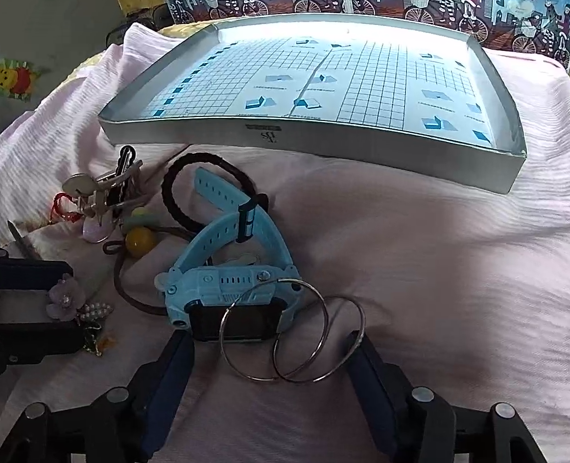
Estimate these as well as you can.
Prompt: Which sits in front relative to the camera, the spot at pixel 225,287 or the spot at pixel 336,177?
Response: the spot at pixel 225,287

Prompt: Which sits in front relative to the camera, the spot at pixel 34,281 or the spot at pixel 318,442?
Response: the spot at pixel 318,442

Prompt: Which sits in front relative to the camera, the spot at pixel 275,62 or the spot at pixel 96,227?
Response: the spot at pixel 96,227

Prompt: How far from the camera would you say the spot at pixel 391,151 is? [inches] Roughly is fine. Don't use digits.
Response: six inches

